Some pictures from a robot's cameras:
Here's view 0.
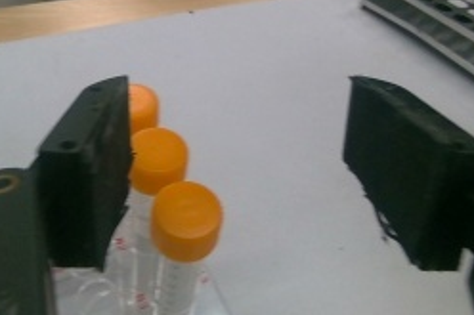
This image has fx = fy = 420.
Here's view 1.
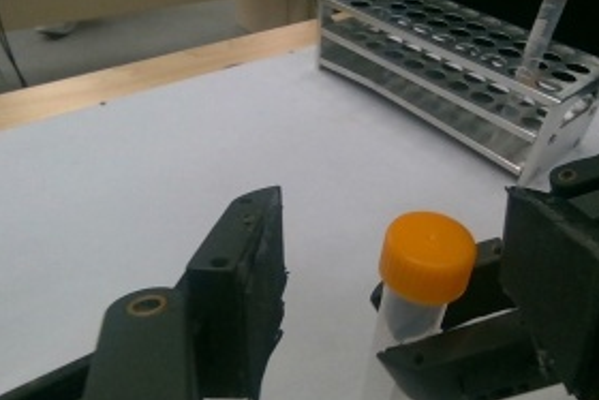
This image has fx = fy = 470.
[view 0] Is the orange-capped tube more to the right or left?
Left.
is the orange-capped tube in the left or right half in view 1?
Right.
